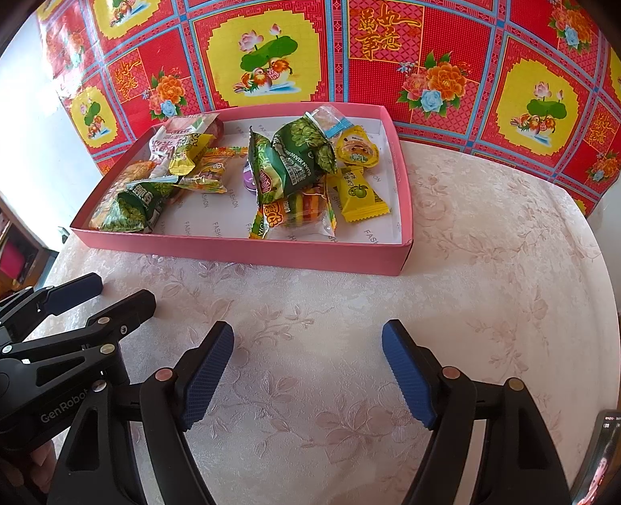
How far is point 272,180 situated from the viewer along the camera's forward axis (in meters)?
0.14

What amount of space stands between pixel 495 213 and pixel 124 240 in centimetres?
28.9

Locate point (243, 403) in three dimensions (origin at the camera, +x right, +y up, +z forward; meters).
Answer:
(-0.033, -0.074, 0.101)

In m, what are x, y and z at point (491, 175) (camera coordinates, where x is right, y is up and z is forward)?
(0.181, 0.078, 0.189)

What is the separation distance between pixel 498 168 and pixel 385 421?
10.21 inches

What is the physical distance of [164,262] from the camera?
0.15m

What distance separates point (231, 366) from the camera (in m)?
0.11

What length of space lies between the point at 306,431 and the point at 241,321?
2.67 inches

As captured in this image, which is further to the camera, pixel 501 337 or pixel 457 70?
pixel 457 70

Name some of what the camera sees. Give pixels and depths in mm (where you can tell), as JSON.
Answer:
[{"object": "shallow pink tray", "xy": [243, 252], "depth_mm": 130}, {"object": "table", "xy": [489, 250], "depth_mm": 142}, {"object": "green pea bag", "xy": [128, 210], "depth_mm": 146}, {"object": "yellow candy packet", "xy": [359, 196], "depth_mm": 150}, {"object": "phone", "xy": [600, 454]}, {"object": "green-and-striped bag", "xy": [291, 162], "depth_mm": 134}]

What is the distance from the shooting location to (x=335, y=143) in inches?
7.21

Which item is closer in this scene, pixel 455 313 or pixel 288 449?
pixel 288 449

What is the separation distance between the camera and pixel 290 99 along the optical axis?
213 mm

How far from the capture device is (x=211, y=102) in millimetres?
221

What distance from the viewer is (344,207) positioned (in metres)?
0.15

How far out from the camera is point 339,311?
0.13 meters

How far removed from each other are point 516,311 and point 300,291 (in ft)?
0.46

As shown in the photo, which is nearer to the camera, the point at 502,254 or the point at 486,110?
the point at 502,254
